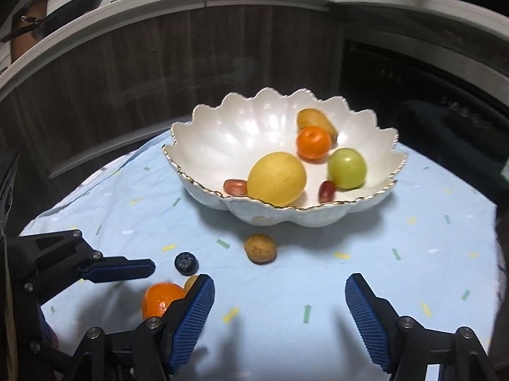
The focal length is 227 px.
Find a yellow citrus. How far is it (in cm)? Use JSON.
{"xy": [276, 179], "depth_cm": 20.2}
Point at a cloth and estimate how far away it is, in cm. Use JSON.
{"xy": [386, 276], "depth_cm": 18.7}
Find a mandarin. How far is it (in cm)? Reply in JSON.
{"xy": [313, 143], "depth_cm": 27.5}
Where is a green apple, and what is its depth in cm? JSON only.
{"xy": [346, 168], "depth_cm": 23.5}
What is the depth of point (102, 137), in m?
0.460
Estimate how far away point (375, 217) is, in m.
0.240
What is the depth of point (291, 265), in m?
0.198
